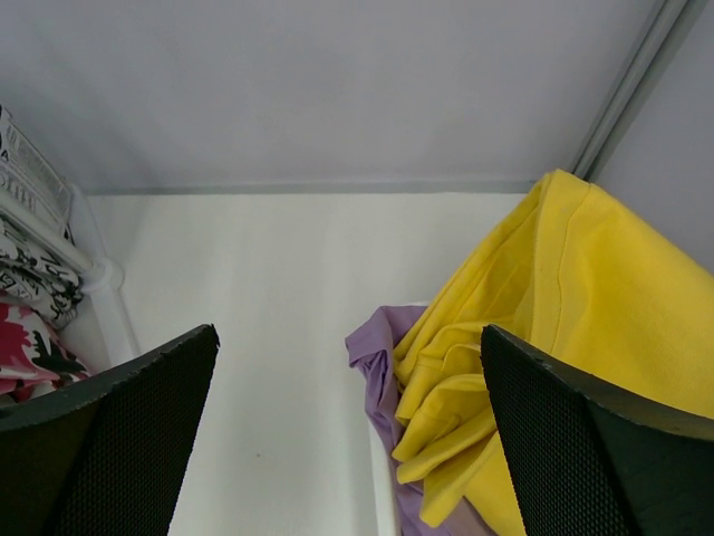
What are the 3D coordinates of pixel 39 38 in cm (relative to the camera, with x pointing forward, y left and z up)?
(49.0, 35.9, 26.4)

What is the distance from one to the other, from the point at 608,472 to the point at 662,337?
10.10 inches

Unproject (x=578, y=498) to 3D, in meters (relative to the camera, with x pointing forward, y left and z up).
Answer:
(0.085, -0.044, -0.045)

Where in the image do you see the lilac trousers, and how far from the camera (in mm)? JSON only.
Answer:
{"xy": [379, 341], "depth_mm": 315}

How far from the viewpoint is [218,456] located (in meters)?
0.49

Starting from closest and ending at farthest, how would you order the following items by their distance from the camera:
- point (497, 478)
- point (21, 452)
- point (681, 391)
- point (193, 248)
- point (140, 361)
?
1. point (21, 452)
2. point (140, 361)
3. point (681, 391)
4. point (497, 478)
5. point (193, 248)

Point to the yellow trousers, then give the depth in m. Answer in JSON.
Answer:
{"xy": [558, 290], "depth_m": 0.285}

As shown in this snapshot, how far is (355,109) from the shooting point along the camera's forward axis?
564 millimetres

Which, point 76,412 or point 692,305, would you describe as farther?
point 692,305

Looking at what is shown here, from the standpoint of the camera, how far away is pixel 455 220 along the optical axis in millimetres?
628

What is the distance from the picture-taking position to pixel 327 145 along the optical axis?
2.036ft

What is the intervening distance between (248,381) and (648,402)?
499 mm

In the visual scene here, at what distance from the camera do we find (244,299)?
1.930ft

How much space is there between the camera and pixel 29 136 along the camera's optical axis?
62.1 cm

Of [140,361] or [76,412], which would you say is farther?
[140,361]

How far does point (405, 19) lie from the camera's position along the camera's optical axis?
0.46 m

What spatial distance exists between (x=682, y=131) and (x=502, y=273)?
263mm

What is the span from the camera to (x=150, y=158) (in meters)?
0.65

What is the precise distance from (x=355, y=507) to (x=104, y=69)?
1.912 ft
